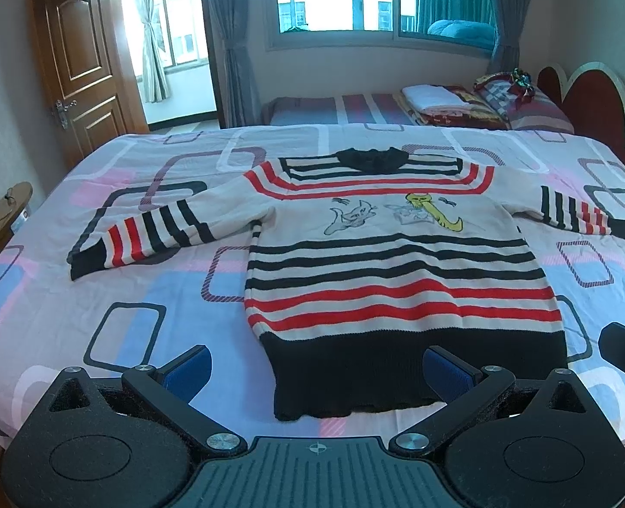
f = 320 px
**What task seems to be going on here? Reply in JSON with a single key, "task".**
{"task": "folding a sweater laid out on a bed"}

**Work out whether point (287, 185) or the sweater at (394, 267) is the more distant one.**
Point (287, 185)

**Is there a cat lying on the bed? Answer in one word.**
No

**Camera-to-point (542, 224) range? No need to be exact.**
48cm

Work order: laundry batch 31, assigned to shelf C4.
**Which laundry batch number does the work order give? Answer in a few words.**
Batch 31

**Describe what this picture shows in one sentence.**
A striped white, black and red sweater lies spread out on a bed with patterned sheets, with a black gripper in the foreground and an open wooden door and window behind.

